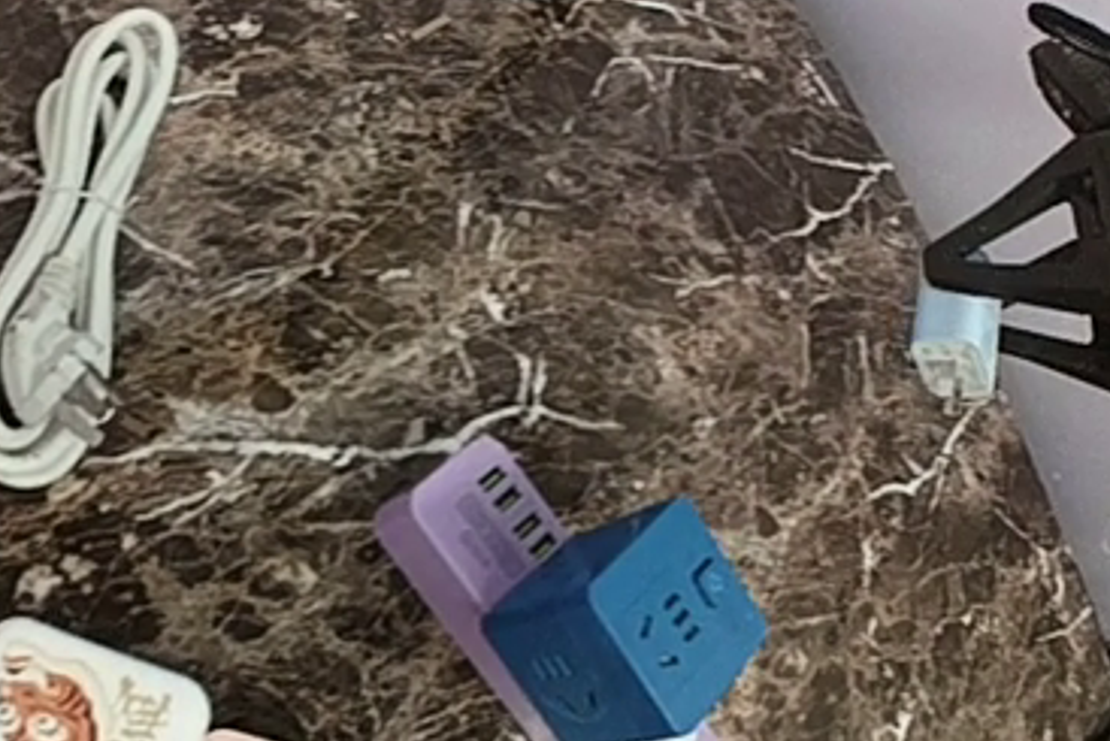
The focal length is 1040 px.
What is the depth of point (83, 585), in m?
0.32
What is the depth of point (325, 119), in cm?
43.5
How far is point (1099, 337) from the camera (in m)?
0.34
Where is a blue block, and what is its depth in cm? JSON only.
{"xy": [633, 627], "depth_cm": 30.6}
